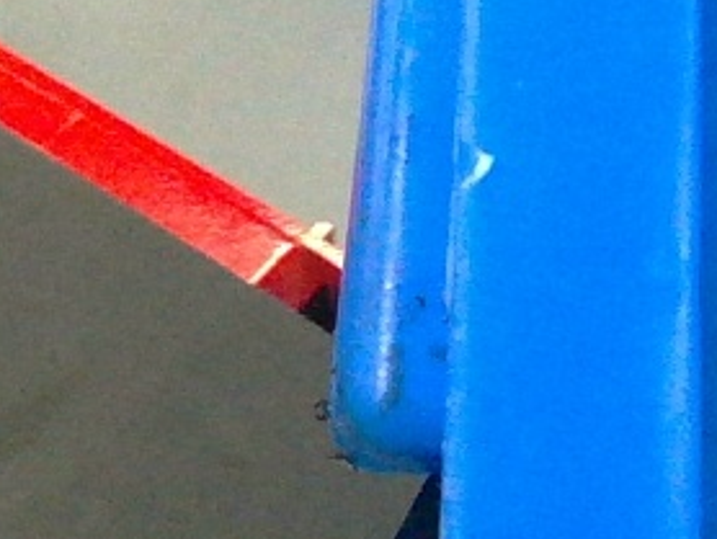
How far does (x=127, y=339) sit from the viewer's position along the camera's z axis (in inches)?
16.57

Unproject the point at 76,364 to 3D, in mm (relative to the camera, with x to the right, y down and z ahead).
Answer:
(-110, 37, 415)

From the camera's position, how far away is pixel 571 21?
67mm

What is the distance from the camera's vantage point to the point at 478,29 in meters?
0.067

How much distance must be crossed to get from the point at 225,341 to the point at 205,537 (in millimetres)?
82

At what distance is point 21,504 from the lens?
37.9 centimetres

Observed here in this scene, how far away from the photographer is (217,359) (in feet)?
1.359

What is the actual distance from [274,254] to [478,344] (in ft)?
1.285

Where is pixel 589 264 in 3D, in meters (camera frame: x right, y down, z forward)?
(0.014, 0.000, 0.064)

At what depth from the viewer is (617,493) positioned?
0.062 meters

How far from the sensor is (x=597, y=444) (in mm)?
63

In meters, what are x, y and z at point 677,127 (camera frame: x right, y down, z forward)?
(0.020, -0.009, 0.065)

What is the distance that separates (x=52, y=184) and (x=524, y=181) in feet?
1.431

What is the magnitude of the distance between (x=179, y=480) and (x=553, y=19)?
0.338 metres

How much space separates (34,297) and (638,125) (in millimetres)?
400

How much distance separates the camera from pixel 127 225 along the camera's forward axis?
1.504ft

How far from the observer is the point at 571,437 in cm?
6.3
